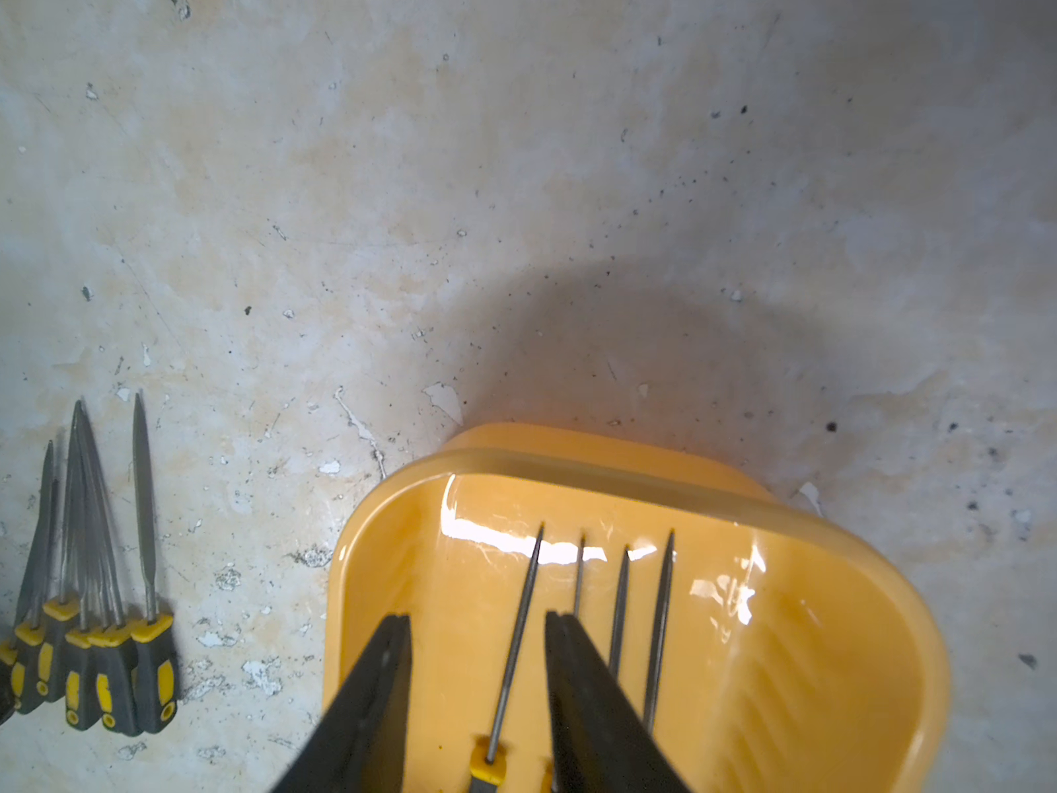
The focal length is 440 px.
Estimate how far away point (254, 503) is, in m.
0.22
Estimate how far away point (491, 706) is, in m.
0.21
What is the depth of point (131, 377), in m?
0.22
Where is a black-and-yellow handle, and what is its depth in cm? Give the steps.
Position in the image: (152, 634)
Edge pixels: (152, 622), (158, 731)
Apparent size = √((158 - 152)² + (731 - 622)²) = 109 px
True size ≈ 6.0 cm
Distance = focal length × true size / apparent size = 440 × 6.0 / 109 = 24.2 cm
